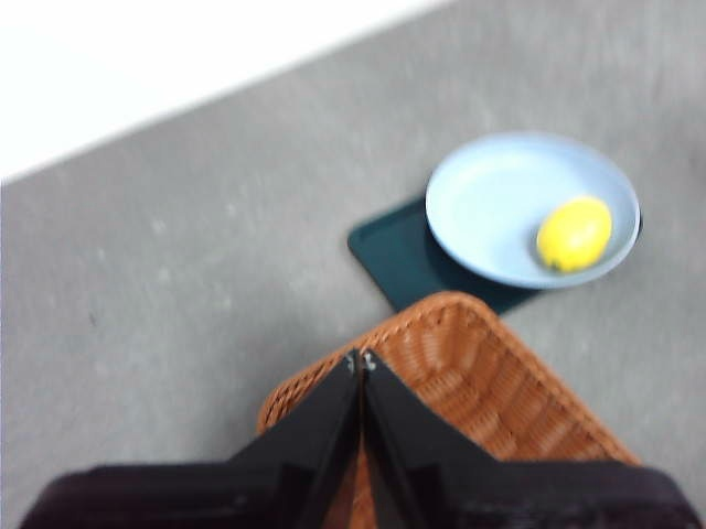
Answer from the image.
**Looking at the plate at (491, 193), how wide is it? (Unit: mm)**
205 mm

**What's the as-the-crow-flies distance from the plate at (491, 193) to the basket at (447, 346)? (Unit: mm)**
212 mm

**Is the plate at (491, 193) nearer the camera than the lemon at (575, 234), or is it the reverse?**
the lemon

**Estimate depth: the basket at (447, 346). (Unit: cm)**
41.9 cm

